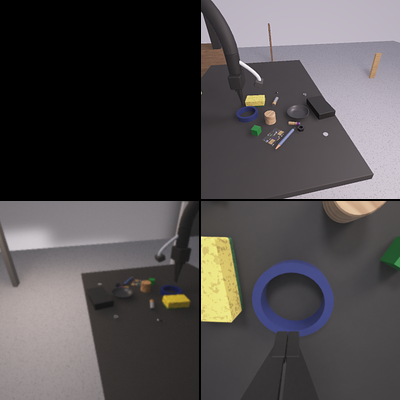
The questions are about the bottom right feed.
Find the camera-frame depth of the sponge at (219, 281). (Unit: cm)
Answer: The camera is 14.0 cm from the sponge at (219, 281).
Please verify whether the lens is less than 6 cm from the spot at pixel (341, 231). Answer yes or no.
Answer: no
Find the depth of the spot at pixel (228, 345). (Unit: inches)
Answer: Around 8.8 in.
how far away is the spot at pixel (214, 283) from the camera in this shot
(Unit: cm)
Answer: Looks like 14.1 cm.
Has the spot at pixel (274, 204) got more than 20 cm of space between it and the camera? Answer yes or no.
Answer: no
